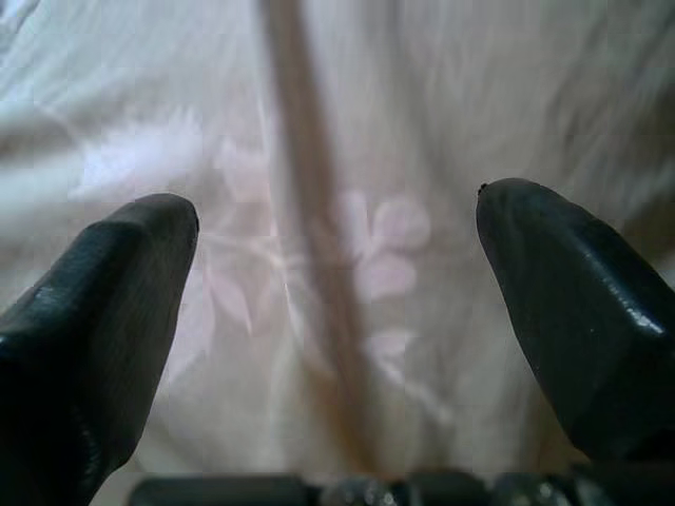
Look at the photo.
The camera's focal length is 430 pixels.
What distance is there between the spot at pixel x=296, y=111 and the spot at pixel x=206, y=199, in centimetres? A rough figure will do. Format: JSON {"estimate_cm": 4}
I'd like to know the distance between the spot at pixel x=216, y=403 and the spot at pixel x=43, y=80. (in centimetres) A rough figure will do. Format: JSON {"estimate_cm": 16}
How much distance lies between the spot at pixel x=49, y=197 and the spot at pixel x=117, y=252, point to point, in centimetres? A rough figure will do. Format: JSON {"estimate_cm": 13}
